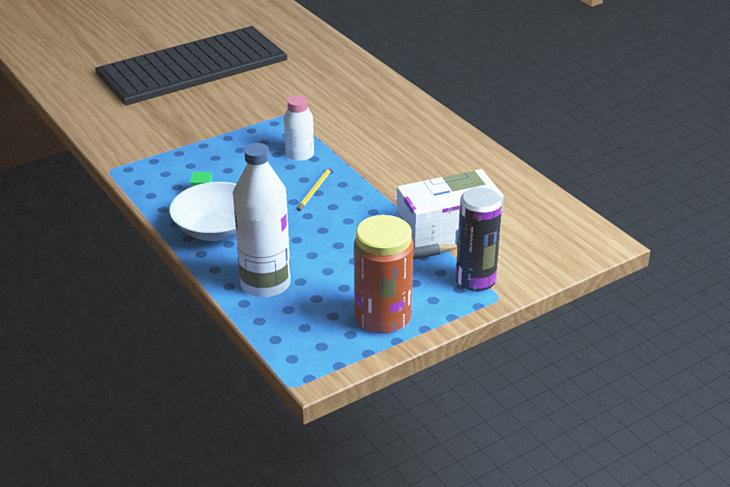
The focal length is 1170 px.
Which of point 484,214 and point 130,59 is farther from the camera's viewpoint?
point 130,59

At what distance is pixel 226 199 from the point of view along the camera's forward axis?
1664 millimetres

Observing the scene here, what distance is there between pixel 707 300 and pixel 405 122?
0.981 m

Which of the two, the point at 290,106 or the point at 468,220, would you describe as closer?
the point at 468,220

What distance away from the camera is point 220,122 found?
186.8 centimetres

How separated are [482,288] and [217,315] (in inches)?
13.47

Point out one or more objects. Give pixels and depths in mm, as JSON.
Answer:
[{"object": "pencil", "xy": [313, 189], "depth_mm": 1700}, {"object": "bottle", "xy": [261, 226], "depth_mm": 1446}]

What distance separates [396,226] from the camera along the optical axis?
1404 mm

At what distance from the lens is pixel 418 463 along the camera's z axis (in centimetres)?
213.8

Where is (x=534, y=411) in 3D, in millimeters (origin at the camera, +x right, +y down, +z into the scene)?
(326, 321, 2244)

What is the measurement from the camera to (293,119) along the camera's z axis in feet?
5.701

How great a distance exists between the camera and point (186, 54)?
6.636 ft

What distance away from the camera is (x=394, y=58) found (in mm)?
3404

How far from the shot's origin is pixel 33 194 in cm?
284.5

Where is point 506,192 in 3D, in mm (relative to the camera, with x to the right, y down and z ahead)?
(206, -75, 1707)

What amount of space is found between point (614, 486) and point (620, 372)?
30.5 cm

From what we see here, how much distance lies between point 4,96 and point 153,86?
1.048m

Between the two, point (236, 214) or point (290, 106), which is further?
point (290, 106)
